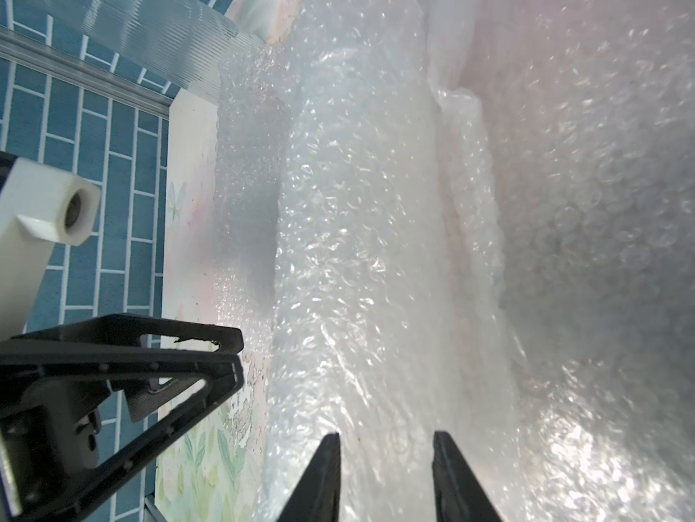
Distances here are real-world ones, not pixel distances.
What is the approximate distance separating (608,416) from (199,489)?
0.480m

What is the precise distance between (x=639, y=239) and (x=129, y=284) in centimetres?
74.4

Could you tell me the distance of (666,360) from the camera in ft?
0.324

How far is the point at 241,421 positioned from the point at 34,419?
0.861 ft

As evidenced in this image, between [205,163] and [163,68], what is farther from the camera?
[205,163]

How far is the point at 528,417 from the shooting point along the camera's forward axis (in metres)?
0.130

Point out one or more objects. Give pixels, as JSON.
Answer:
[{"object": "bubble wrap", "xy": [387, 318]}]

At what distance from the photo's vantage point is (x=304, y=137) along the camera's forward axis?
138mm

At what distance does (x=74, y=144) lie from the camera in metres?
0.610

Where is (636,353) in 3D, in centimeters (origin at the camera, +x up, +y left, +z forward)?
(-3.3, -11.1, 10.5)

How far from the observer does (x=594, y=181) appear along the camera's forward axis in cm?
12.1

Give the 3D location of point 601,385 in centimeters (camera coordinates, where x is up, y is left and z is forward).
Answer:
(-4.7, -10.3, 11.2)

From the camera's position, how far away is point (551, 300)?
0.420 ft

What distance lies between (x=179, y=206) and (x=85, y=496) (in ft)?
1.759

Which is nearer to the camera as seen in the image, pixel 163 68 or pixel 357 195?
pixel 357 195

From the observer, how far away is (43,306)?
1.789 ft

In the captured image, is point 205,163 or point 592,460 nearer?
point 592,460

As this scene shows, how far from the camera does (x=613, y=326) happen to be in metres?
0.111
